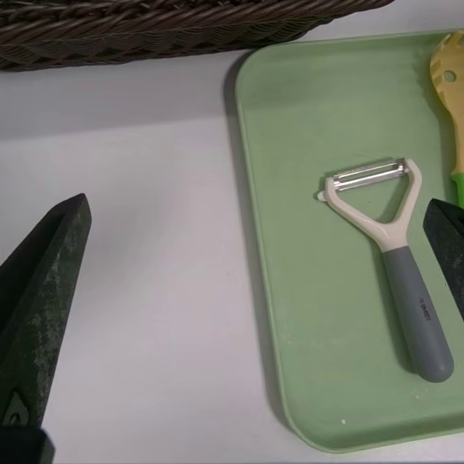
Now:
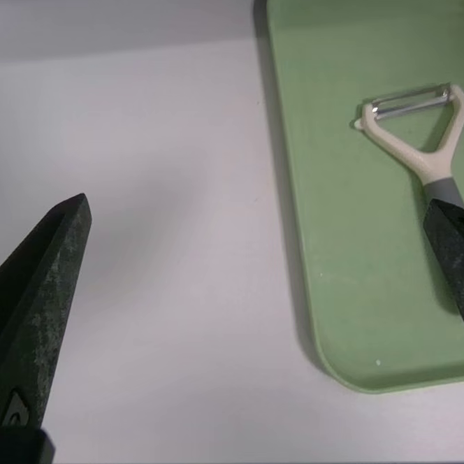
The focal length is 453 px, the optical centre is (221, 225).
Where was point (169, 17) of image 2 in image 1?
[145, 99]
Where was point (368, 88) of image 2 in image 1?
[329, 162]
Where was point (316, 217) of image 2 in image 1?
[282, 284]
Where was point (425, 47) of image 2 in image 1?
[381, 123]
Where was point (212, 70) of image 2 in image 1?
[185, 147]
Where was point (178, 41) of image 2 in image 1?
[154, 121]
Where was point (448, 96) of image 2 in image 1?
[403, 169]
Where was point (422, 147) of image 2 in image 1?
[380, 217]
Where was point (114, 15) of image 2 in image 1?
[95, 97]
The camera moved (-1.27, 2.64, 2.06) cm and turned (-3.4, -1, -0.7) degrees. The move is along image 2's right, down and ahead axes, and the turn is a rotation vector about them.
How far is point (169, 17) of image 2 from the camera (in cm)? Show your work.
Same point in image 1: (145, 99)
Lens distortion: small
Without the rotation = (145, 99) rotated by (3.4, 1, 0.7) degrees = (154, 69)
Disparity in y = 69 - 17 = 52 px
Pixels from centre = 69 - 225 = -156 px
Depth = (focal length * move down - pixels from centre * move ahead) / disparity = (453 * 2.64 - (-156) * 2.06) / 52 = (1195.92 - (-321.36)) / 52 = 1517.28 / 52 = 29.2 cm
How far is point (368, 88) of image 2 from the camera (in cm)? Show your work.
Same point in image 1: (329, 162)
Lens distortion: small
Without the rotation = (329, 162) rotated by (3.4, 1, 0.7) degrees = (339, 135)
Disparity in y = 135 - 88 = 47 px
Pixels from centre = 135 - 225 = -90 px
Depth = (focal length * move down - pixels from centre * move ahead) / disparity = (453 * 2.64 - (-90) * 2.06) / 47 = (1195.92 - (-185.4)) / 47 = 1381.32 / 47 = 29.4 cm
